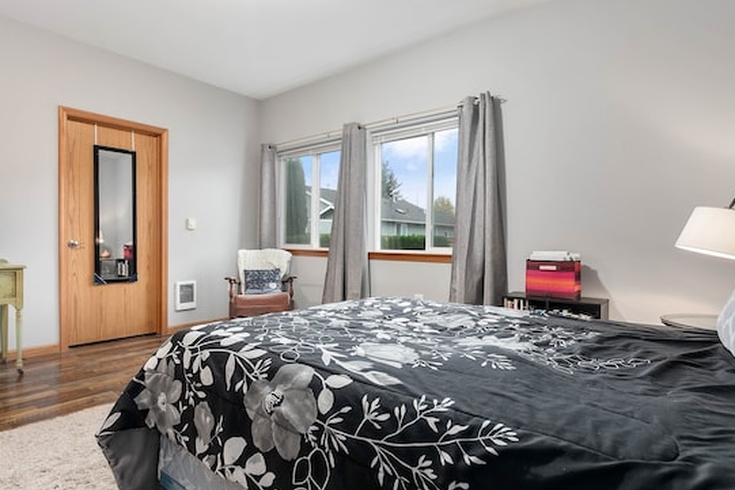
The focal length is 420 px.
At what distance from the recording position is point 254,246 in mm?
5135

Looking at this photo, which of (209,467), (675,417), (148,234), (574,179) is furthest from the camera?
(148,234)

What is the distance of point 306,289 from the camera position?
187 inches

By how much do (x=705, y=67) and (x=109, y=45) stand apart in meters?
4.54

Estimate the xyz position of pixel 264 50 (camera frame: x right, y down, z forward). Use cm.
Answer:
(-94, -177, 382)

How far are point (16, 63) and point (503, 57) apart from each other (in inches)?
153

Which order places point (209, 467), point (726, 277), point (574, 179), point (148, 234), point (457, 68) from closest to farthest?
1. point (209, 467)
2. point (726, 277)
3. point (574, 179)
4. point (457, 68)
5. point (148, 234)

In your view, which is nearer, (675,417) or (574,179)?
(675,417)

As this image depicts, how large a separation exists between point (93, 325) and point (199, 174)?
183 cm

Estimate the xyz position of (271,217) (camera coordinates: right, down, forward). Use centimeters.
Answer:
(-117, -33, 506)

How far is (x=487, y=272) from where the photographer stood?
322 cm

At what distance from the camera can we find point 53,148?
354cm

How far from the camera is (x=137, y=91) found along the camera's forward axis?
406cm

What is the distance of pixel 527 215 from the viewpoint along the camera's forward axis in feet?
10.5

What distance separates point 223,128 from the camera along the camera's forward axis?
4.81 m

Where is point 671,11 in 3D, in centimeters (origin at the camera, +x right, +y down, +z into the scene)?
(186, -143, 262)

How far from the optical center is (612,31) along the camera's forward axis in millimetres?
2835

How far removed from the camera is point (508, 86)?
10.7 ft

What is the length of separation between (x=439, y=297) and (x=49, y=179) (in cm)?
350

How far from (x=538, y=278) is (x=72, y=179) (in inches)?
156

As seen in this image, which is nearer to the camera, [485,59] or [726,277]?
[726,277]

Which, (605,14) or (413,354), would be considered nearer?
(413,354)

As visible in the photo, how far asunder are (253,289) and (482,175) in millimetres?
2525
